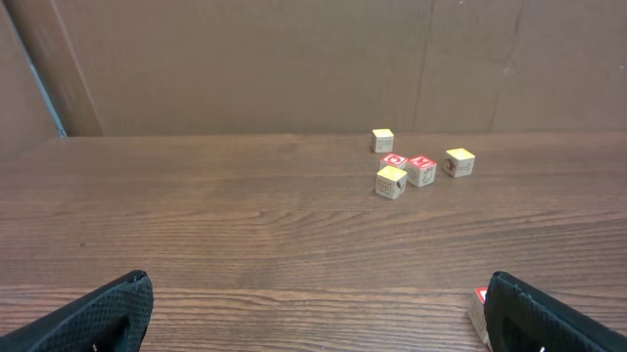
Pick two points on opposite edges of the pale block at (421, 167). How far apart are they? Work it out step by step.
True span ≈ 4.3 cm
Opposite edges: (421, 155), (421, 186)
Span in pixels = 186 - 155 = 31 px
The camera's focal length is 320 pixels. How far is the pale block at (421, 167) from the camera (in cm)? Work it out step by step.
Distance from the camera = focal length · true span / span in pixels = 320 · 4.3 / 31 = 44.4 cm
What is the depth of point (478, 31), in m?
0.52
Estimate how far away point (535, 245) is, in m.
0.34
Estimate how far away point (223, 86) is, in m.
0.60
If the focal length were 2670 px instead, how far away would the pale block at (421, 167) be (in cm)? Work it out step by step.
Distance from the camera = focal length · true span / span in pixels = 2670 · 4.3 / 31 = 370.4 cm
